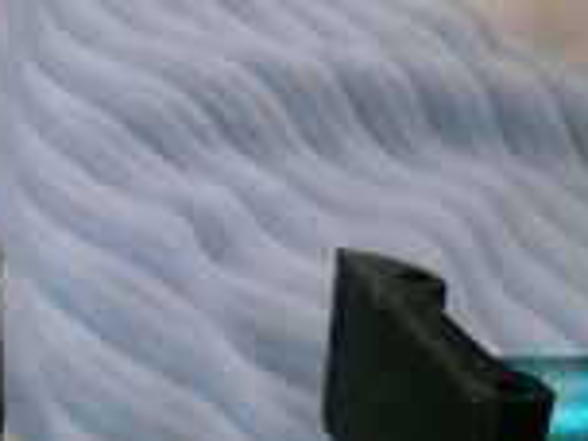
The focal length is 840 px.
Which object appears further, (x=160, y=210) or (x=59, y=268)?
(x=160, y=210)

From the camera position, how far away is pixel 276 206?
21.8cm

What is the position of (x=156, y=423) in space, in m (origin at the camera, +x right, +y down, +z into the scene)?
(-0.026, 0.039, 0.158)

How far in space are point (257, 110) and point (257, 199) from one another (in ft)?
0.112

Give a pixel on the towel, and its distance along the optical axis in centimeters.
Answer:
[195,106], 23.1 centimeters

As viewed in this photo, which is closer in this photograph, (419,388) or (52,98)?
(419,388)

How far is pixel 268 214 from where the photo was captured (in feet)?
0.704

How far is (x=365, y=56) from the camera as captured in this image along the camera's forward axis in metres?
0.277

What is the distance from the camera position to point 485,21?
33.5 centimetres

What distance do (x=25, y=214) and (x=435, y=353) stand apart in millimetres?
120

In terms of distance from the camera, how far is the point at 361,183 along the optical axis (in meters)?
0.240

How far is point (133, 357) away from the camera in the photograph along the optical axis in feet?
0.546

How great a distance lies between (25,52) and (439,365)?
0.554 feet

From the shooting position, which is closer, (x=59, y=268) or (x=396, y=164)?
(x=59, y=268)

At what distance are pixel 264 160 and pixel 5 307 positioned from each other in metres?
0.092

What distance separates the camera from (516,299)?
22.9 cm

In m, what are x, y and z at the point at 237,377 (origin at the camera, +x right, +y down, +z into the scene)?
(-0.012, 0.032, 0.173)

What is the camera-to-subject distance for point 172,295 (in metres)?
0.182
